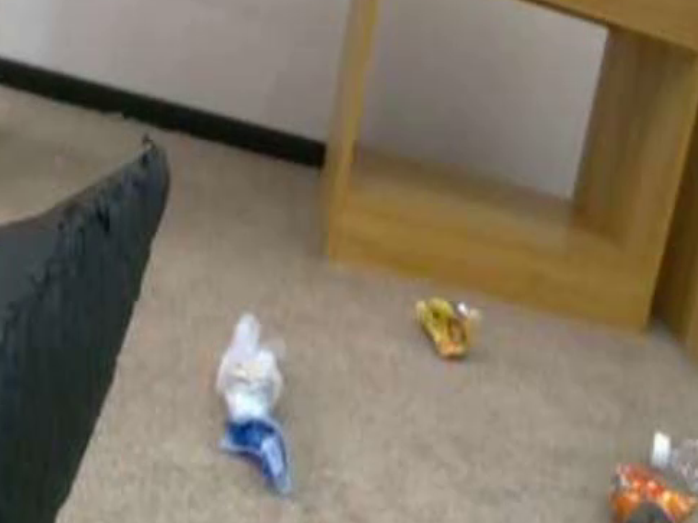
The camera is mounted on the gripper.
Question: The point at (392, 382) further away than the point at (255, 13)?
Answer: No

Question: The point at (342, 159) further away than the point at (625, 78)?
Answer: No

Question: The point at (183, 502) further away than the point at (247, 128)?
Answer: No

Question: i need the depth for the point at (270, 91)
Reply in plain English.
Answer: About 1.55 metres from the camera.

Question: dist the point at (255, 13) to the point at (247, 128)? Reply in plain English.
Answer: Roughly 0.19 metres in a straight line.

